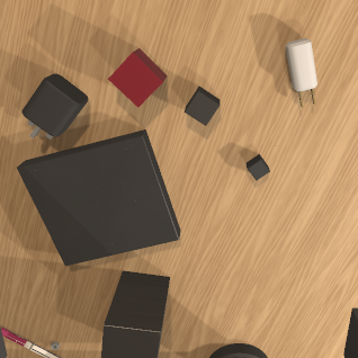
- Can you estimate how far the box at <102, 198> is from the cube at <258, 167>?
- 174 mm
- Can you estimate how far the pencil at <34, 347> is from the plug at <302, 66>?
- 496 mm
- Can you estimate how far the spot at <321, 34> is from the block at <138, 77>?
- 184 mm
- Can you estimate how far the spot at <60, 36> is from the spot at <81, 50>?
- 23 mm
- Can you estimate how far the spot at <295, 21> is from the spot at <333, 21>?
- 38 mm
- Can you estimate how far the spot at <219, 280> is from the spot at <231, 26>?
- 304 mm
